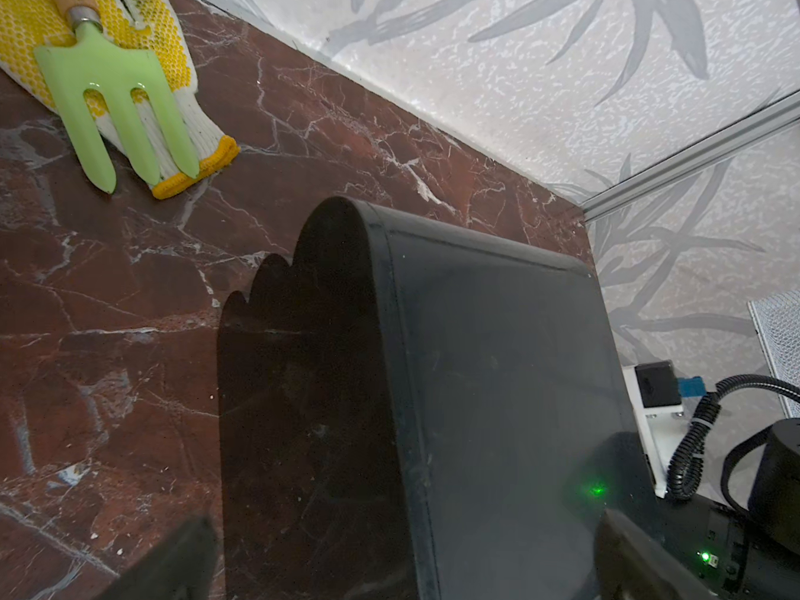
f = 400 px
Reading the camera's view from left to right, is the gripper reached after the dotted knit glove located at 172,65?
yes
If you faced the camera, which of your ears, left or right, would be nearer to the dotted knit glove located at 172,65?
right
